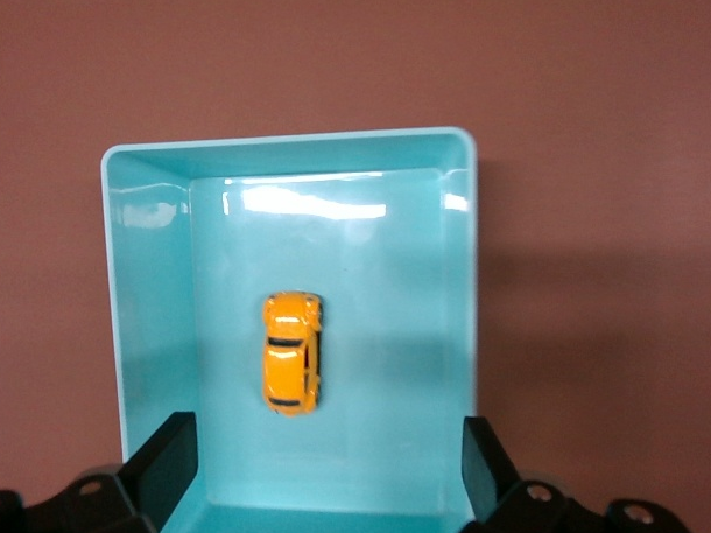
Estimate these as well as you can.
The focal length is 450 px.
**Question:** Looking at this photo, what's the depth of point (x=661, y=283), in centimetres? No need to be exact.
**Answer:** 35 centimetres or so.

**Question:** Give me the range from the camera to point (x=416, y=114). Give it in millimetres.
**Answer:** 364 millimetres or so.

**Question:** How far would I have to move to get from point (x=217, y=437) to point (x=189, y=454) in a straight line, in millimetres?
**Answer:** Estimated: 284 millimetres.

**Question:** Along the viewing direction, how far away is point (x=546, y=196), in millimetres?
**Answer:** 357 millimetres.

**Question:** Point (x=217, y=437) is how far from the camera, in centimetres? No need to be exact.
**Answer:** The depth is 40 centimetres.

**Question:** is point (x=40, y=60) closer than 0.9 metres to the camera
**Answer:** yes

